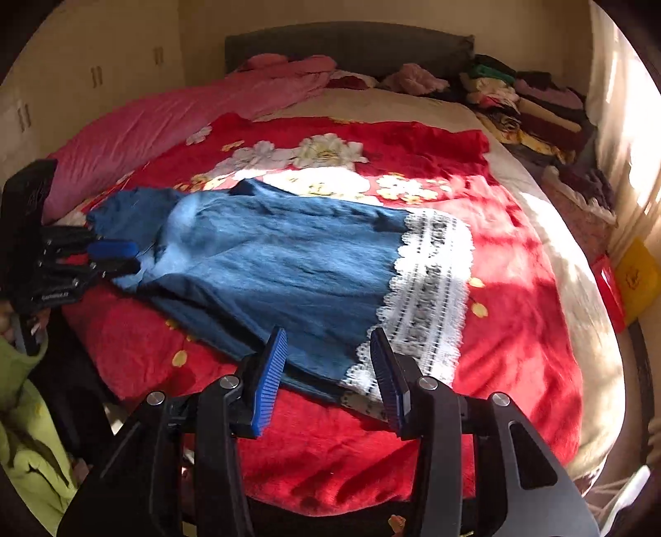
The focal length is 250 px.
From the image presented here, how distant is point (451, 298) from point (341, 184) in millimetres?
240

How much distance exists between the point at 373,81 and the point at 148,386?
201.8 centimetres

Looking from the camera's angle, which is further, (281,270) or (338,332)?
(281,270)

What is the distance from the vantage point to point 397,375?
82 mm

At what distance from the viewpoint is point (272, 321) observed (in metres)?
0.205

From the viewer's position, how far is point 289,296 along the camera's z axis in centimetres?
22.3

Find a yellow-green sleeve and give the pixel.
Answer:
(29, 433)

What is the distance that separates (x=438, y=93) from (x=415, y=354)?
174.6cm

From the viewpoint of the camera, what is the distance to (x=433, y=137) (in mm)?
458

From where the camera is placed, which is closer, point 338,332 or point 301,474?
point 301,474

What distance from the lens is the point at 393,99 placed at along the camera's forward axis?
1.065 meters

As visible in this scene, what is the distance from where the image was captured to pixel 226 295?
0.710 ft

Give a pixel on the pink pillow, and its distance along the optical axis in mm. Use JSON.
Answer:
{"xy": [165, 120], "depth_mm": 528}

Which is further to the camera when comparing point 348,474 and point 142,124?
point 142,124

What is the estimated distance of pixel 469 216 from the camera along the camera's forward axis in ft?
0.973

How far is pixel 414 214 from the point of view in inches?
10.04

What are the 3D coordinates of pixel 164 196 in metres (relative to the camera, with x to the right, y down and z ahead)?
(-0.257, -0.119, 0.327)

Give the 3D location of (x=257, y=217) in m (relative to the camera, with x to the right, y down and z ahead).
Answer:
(-0.080, -0.061, 0.275)

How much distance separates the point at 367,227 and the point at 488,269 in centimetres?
14.4

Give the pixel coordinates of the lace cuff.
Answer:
(429, 284)
